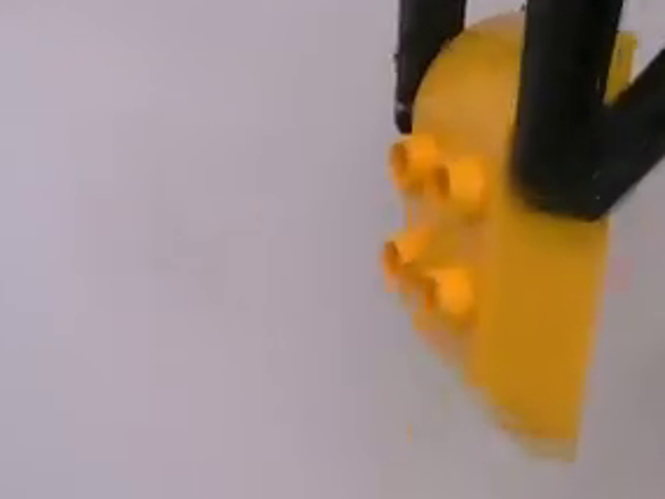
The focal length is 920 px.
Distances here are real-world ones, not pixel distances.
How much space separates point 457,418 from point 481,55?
15.1 centimetres

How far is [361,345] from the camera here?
0.282 metres

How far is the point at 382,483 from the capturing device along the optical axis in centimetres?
25.7

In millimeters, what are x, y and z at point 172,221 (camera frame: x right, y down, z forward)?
(-52, -9, 322)

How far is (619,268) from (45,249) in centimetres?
18.9

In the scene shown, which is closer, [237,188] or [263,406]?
[263,406]

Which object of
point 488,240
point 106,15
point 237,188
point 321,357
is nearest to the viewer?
point 488,240

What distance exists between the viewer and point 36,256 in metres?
0.325

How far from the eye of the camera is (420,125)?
0.141 meters

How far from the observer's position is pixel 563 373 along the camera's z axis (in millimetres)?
134

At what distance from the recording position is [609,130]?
115 millimetres

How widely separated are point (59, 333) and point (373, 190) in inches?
4.26

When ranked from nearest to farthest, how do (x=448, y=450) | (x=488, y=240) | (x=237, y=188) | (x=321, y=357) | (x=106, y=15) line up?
(x=488, y=240)
(x=448, y=450)
(x=321, y=357)
(x=237, y=188)
(x=106, y=15)

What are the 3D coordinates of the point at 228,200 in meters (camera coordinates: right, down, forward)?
(-0.034, -0.017, 0.323)

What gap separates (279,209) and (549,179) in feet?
0.675

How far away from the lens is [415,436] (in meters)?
0.262

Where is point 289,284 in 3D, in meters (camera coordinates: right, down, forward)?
(-0.013, 0.011, 0.299)

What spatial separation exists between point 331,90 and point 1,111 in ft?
0.406

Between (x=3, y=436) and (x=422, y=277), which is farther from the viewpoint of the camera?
(x=3, y=436)

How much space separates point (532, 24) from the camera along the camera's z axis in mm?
109

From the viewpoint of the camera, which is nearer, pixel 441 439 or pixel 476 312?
pixel 476 312

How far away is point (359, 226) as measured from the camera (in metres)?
0.306
